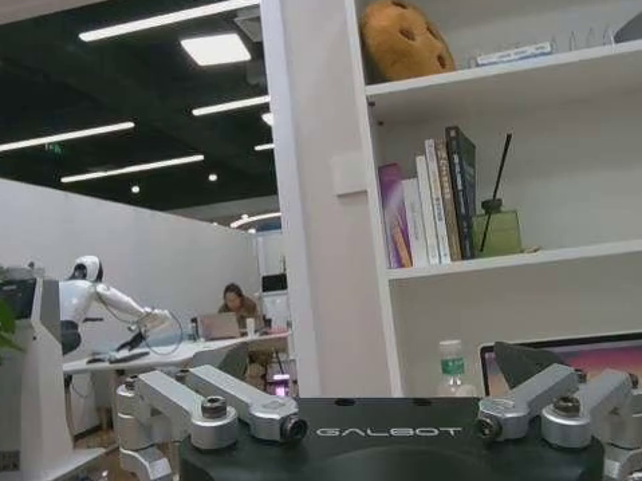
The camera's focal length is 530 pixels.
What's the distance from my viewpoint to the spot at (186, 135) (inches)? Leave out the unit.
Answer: 245.1
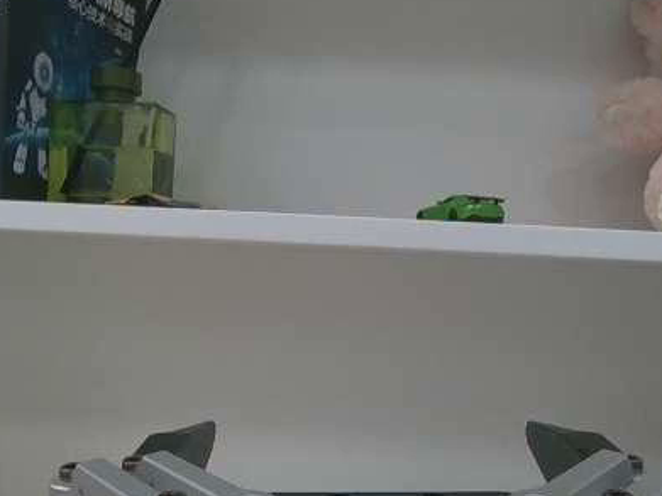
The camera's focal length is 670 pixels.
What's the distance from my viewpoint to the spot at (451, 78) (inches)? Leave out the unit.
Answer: 25.3
